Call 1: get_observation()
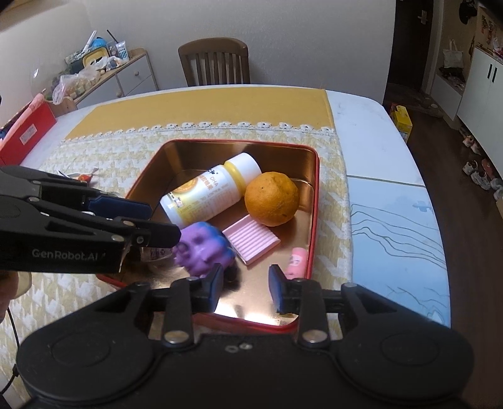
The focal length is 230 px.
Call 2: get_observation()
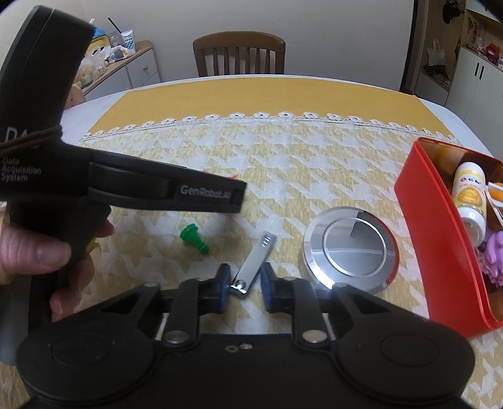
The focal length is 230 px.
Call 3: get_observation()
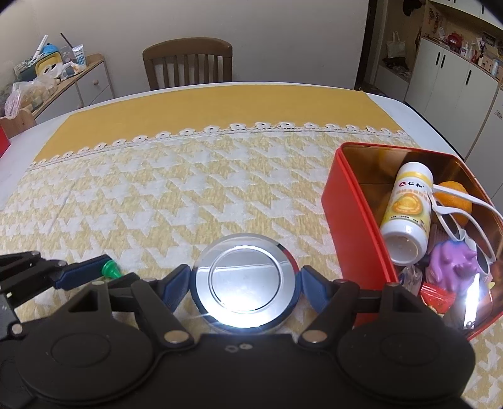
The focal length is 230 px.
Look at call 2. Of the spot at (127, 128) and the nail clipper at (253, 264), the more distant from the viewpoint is the spot at (127, 128).
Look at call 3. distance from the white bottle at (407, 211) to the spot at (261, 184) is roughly 14.3 centimetres
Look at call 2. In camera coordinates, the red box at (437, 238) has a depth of 13.6 centimetres.
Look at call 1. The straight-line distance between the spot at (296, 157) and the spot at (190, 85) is 115.9 centimetres.
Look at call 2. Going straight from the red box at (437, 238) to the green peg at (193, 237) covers 19.5 centimetres.
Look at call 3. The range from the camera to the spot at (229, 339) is 5.6 centimetres.
